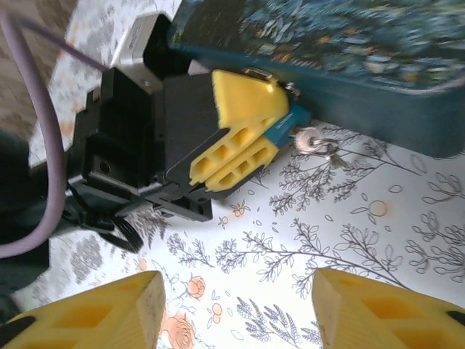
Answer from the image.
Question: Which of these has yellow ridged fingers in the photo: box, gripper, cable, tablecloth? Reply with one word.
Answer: Gripper

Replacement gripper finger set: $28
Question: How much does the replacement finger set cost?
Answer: It costs $28.

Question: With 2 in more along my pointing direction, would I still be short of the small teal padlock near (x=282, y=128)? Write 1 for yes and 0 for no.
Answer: 1

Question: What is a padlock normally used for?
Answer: It is used to fasten something shut so that it can't be opened without a key or code.

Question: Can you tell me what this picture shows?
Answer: A black robot gripper with yellow fingers is holding a small blue-green object beside a dark teal box on a white surface with a floral pattern.

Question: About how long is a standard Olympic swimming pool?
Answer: An Olympic swimming pool is 50 metres long.

